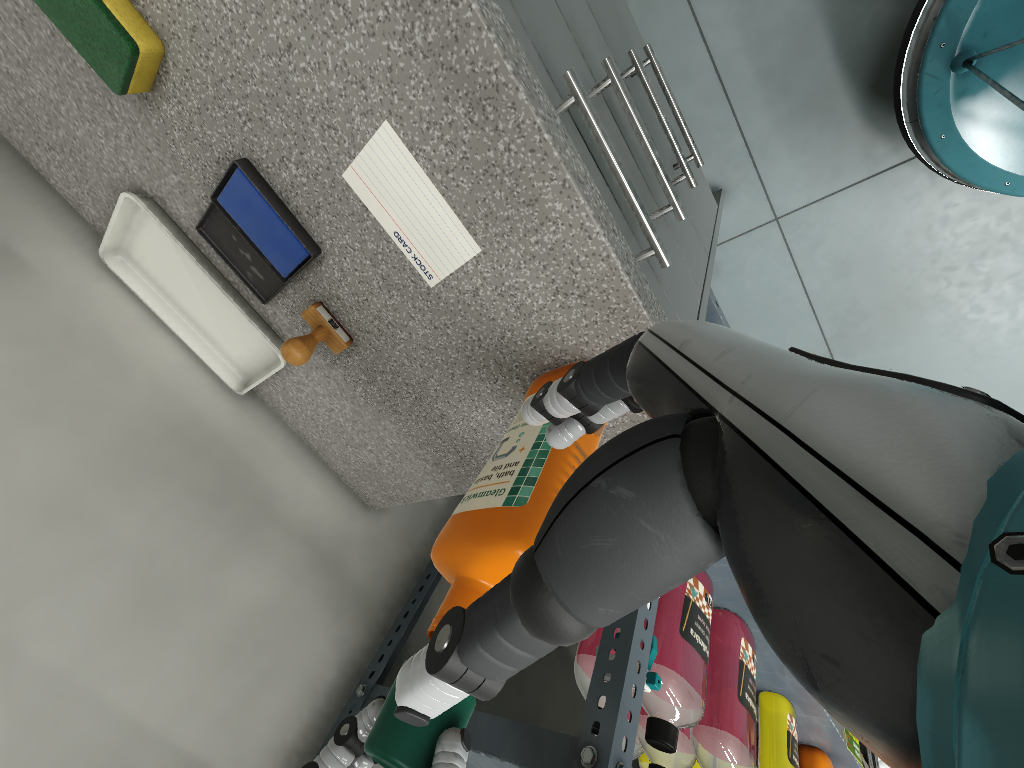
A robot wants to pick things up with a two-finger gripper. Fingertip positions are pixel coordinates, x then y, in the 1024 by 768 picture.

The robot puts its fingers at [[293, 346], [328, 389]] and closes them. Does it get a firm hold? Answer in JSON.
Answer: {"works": false, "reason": "slips"}

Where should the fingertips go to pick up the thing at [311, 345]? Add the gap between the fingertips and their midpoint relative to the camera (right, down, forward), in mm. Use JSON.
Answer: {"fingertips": [[287, 319], [322, 366]], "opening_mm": 64, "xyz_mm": [-234, -46, 512]}

